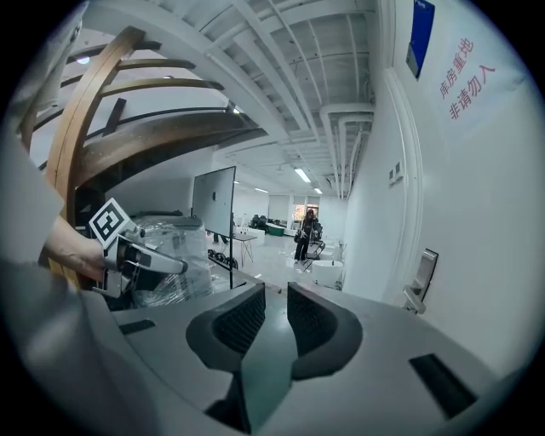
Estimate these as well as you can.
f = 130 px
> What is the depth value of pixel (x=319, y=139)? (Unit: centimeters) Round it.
154
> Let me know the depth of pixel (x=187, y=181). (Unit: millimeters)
2000
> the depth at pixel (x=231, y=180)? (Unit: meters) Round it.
1.50
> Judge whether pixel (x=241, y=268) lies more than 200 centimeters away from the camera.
yep
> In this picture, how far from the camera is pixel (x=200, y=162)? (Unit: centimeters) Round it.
215
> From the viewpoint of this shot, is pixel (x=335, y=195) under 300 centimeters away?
nope
